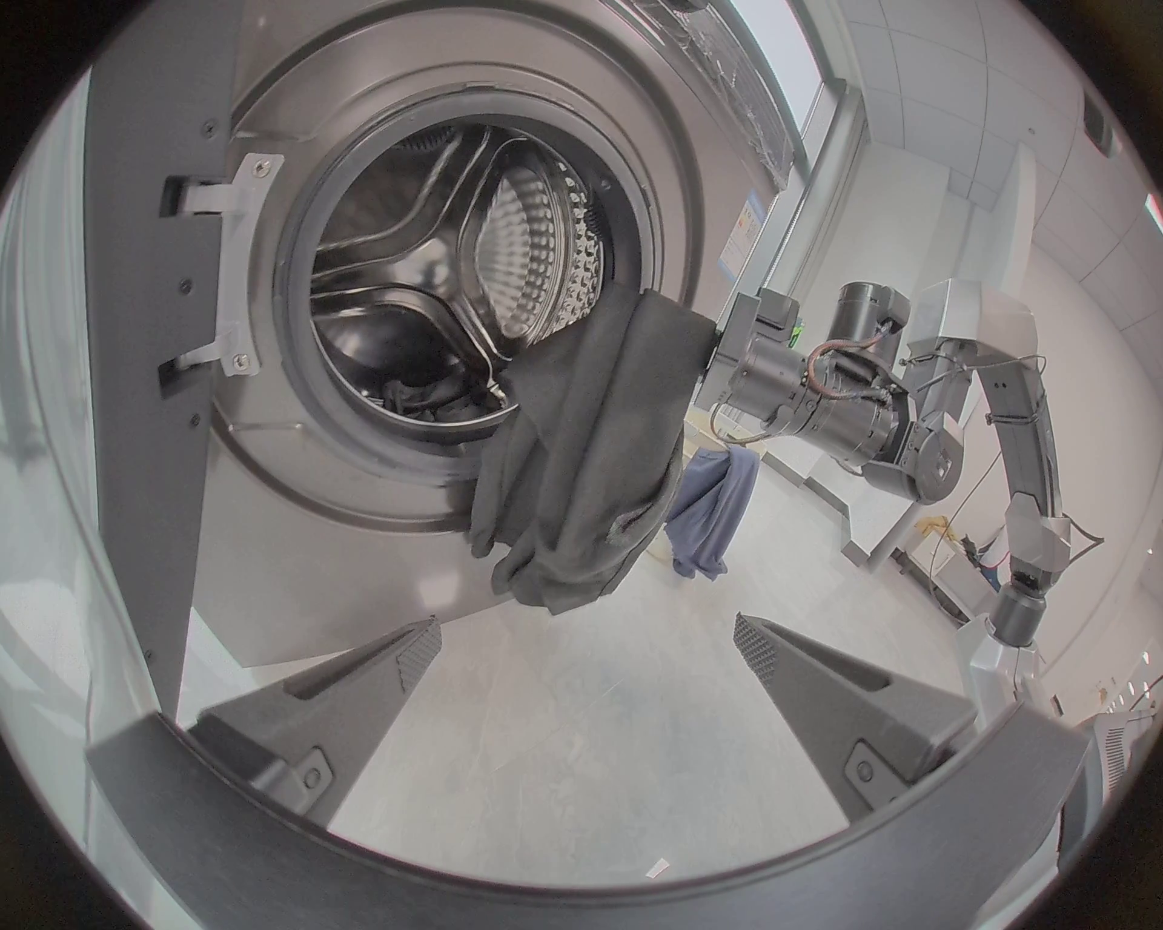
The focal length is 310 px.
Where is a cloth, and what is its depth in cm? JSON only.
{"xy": [583, 470], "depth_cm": 22.8}
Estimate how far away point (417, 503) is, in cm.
29.5
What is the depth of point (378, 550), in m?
0.28
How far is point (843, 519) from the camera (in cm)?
183.8
